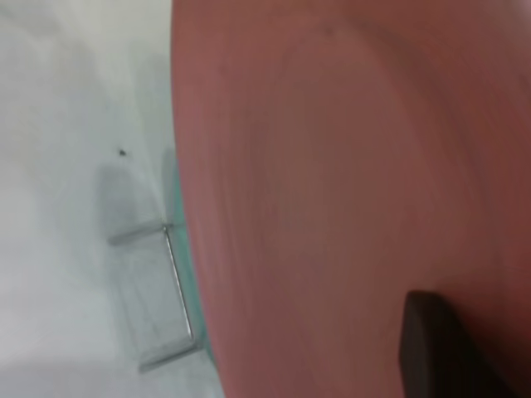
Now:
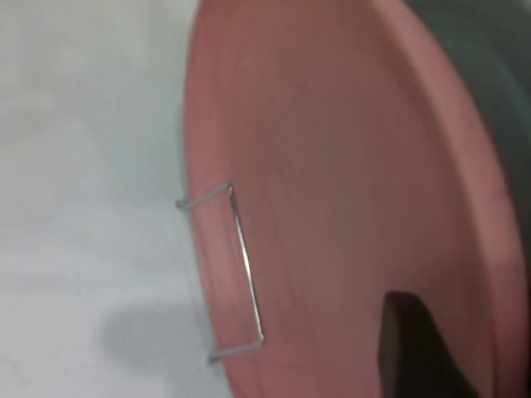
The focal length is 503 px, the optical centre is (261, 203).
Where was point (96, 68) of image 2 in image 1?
[33, 119]
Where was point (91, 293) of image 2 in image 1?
[27, 312]
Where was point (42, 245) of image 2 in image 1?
out of view
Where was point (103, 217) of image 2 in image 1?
[38, 246]
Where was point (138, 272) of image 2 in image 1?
[68, 293]
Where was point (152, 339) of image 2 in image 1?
[80, 349]
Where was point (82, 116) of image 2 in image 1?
[20, 160]
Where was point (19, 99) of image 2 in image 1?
out of view
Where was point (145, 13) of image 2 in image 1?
[76, 75]
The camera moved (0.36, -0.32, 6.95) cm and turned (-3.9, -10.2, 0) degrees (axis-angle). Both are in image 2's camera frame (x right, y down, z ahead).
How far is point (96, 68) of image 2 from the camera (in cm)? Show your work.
In image 1: (33, 119)
Lens distortion: small
Without the rotation = (33, 119) rotated by (3.9, 10.2, 0) degrees = (132, 90)
Shift in x = 132 − 96 = 36 px
Pixels from centre = 132 − 261 = -129 px
Depth = (focal length × move right − pixels from centre × move ahead) ÷ shift = (503 × 0.36 − (-129) × 6.95) ÷ 36 = (181.08 − (-896.55)) ÷ 36 = 1077.63 ÷ 36 = 29.9 cm
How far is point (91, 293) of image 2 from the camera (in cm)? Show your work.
In image 1: (27, 312)
Lens distortion: small
Without the rotation = (27, 312) rotated by (3.9, 10.2, 0) degrees = (131, 271)
Shift in x = 131 − 91 = 40 px
Pixels from centre = 131 − 261 = -130 px
Depth = (focal length × move right − pixels from centre × move ahead) ÷ shift = (503 × 0.36 − (-130) × 6.95) ÷ 40 = (181.08 − (-903.5)) ÷ 40 = 1084.58 ÷ 40 = 27.1 cm
